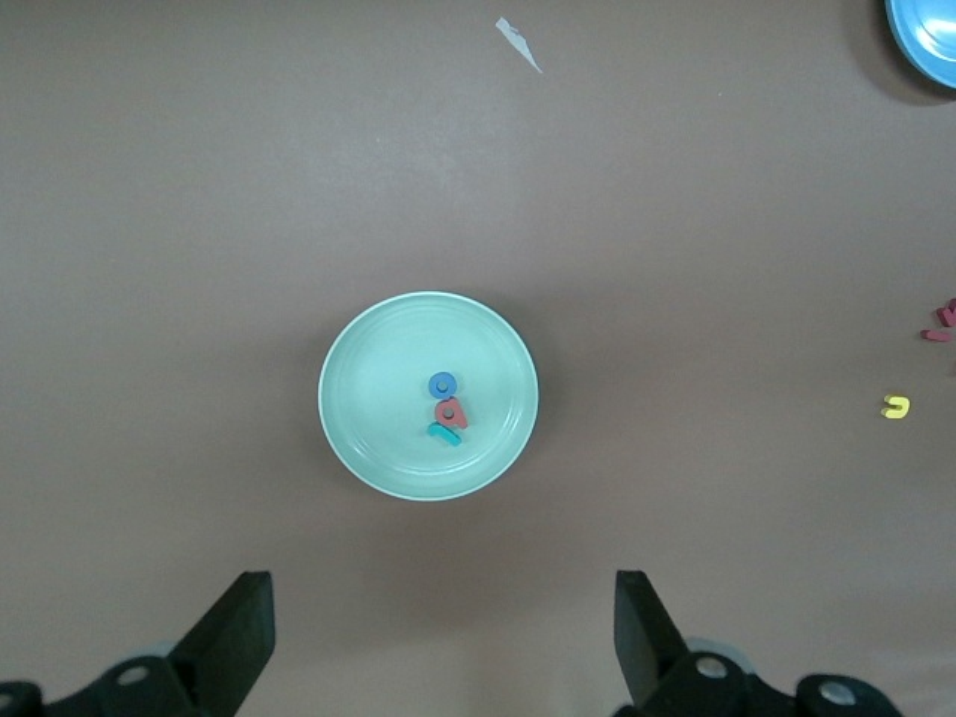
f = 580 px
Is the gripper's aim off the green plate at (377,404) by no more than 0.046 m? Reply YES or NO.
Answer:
NO.
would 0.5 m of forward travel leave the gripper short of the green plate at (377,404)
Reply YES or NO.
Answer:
NO.
